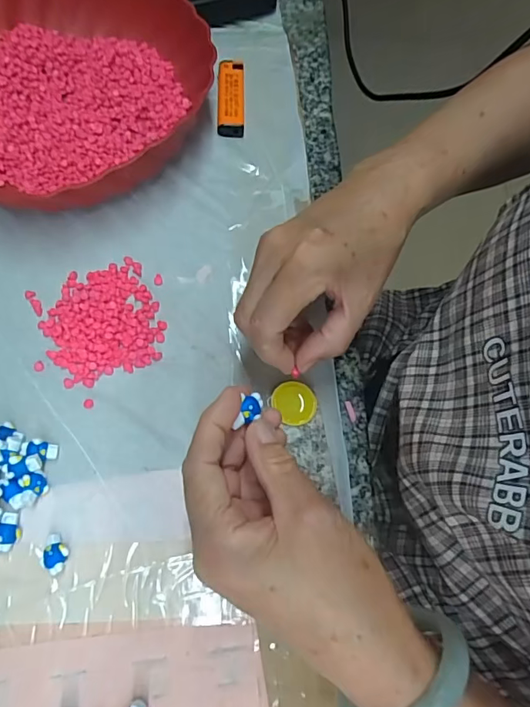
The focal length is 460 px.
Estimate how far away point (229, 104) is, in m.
0.391
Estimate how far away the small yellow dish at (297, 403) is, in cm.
29.9
